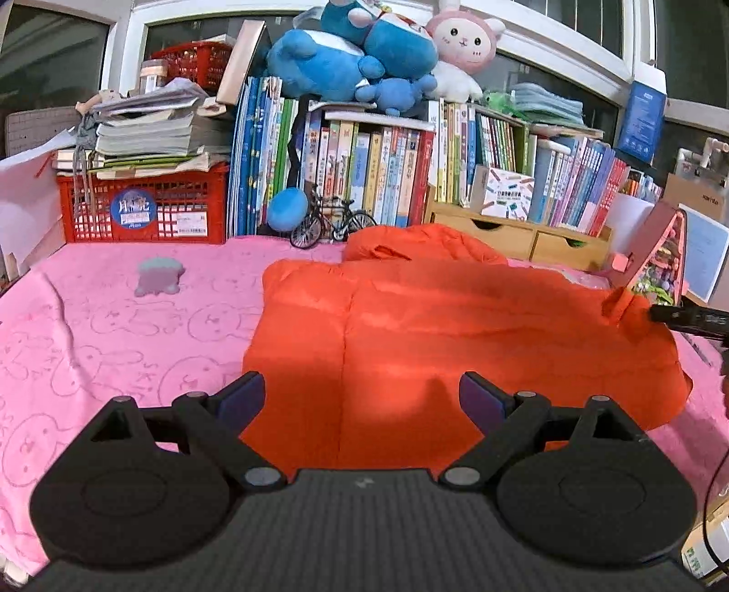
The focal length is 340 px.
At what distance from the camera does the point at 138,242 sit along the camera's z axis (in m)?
0.508

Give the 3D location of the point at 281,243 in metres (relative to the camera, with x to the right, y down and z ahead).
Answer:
(-0.140, -0.085, 0.563)

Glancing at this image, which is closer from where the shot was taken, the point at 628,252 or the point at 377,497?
the point at 377,497

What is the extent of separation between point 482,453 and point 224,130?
616 millimetres

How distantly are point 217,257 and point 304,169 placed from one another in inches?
8.33

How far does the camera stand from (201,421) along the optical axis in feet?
0.246

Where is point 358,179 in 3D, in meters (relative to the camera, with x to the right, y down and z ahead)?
(-0.011, -0.210, 0.601)

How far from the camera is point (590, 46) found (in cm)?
56.7

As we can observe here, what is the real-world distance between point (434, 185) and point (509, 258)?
21.2 centimetres

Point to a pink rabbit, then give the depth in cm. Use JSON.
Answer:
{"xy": [464, 41], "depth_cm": 51.8}

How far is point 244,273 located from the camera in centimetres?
45.2

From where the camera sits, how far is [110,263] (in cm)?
42.2

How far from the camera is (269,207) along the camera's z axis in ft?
1.726

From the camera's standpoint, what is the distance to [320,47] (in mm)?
445

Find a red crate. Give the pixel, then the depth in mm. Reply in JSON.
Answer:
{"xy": [146, 205], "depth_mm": 489}

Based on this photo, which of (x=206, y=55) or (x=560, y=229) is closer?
(x=206, y=55)

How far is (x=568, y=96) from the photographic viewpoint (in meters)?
0.674

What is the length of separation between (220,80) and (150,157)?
0.630ft

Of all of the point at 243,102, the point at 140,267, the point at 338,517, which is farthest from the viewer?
the point at 243,102

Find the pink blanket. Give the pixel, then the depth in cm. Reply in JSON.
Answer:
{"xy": [114, 328], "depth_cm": 29.1}
